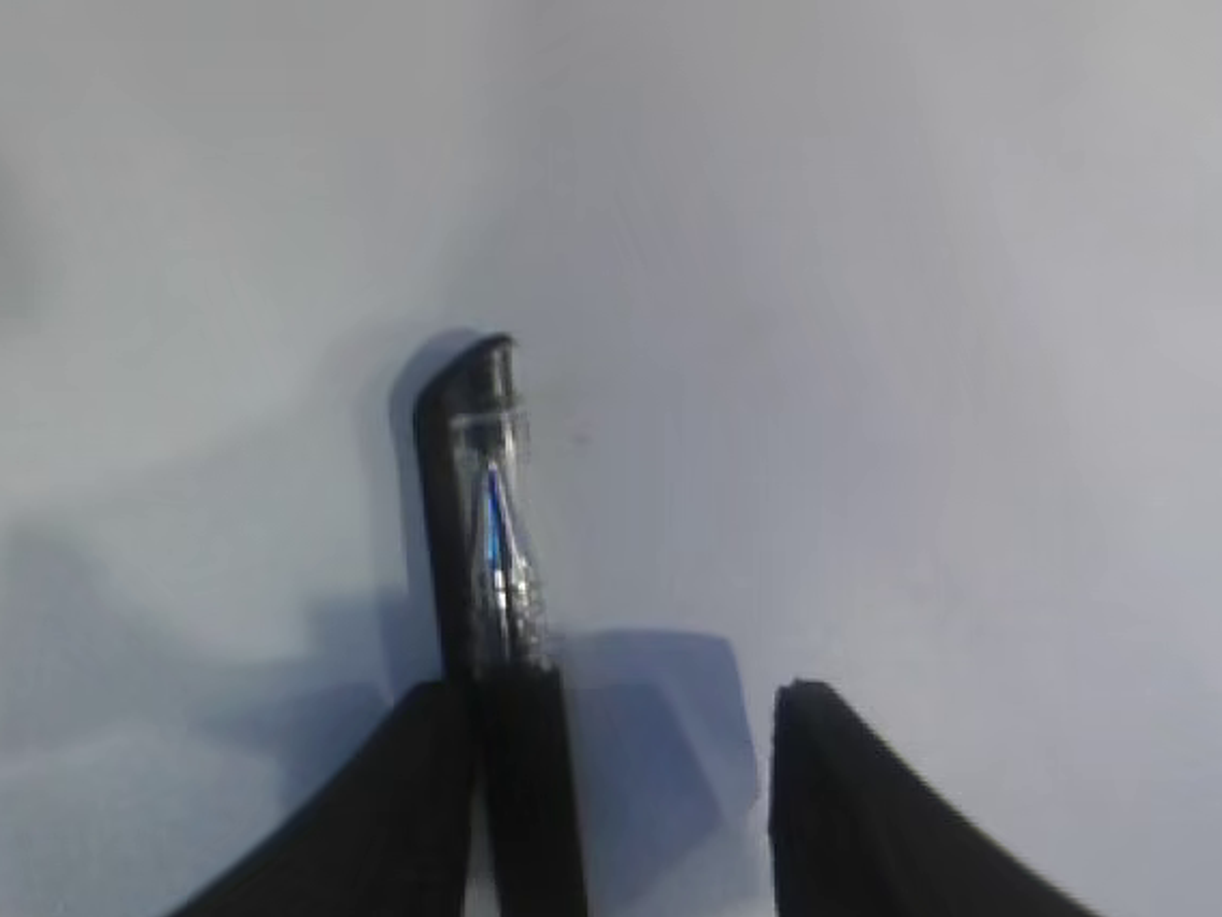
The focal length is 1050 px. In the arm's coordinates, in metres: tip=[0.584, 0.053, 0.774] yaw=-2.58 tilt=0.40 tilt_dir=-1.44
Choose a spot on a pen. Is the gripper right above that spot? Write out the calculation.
Pen: pixel (504, 649)
Spot straight below the gripper: (616, 752)
Gap right in the image: about -0.014 m
Gap up in the image: about 0.014 m
Image right, in the arm's axes = (cos(yaw), sin(yaw)) = (cos(-2.58), sin(-2.58)) = (-0.846, -0.533)
Image up, in the arm's axes = (-sin(yaw), cos(yaw)) = (0.533, -0.846)
Move = gap right * image right + gap up * image up = -0.014 * (-0.846, -0.533) + 0.014 * (0.533, -0.846) = (0.019, -0.004) m
New position = tip + move = (0.584, 0.053) + (0.019, -0.004) = (0.603, 0.049) m
Distance to move = sqrt(0.019^2 + (-0.004)^2) = 0.019 m
Lined up (within 0.02 m)? 0.019 < 0.02, so yes
